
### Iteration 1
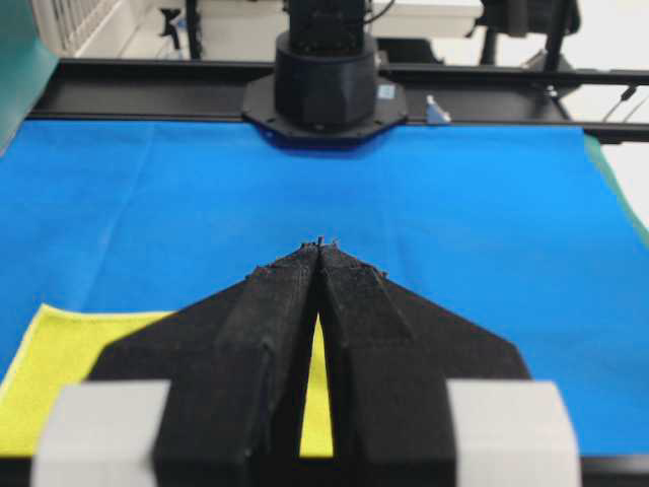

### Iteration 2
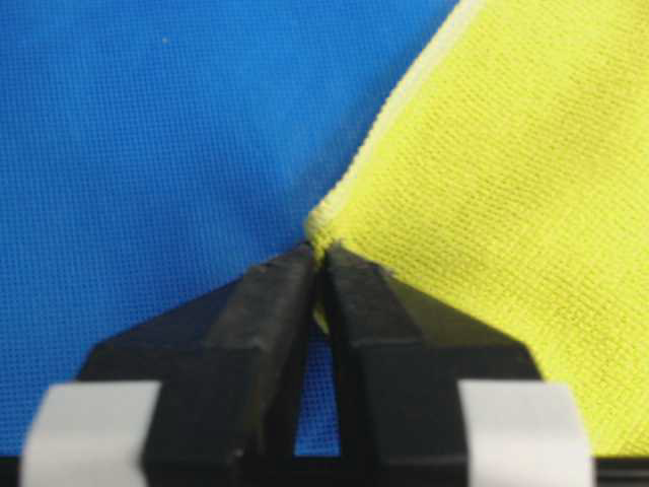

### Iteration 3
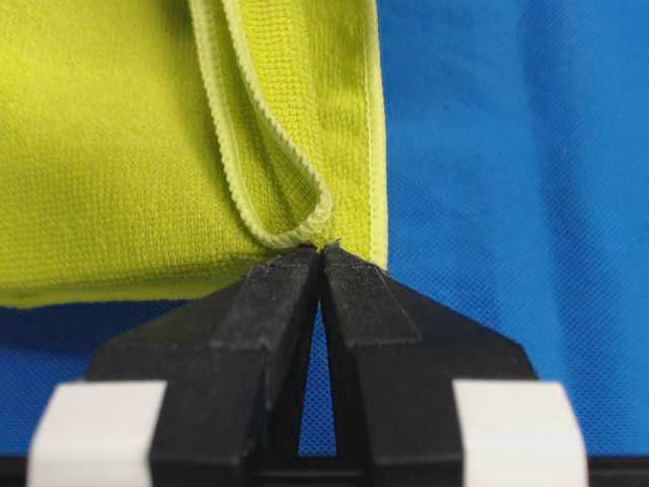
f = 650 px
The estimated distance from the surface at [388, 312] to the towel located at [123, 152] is 11.0 cm.
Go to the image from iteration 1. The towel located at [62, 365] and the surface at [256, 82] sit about 47.3 cm from each other.
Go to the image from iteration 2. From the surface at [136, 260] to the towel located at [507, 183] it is 9.3 cm.
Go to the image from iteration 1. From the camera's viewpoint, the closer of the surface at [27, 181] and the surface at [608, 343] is the surface at [608, 343].
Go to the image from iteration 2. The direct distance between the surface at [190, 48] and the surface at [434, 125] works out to 6.5 cm.
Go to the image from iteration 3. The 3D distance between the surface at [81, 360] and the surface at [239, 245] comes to 6.0 cm.
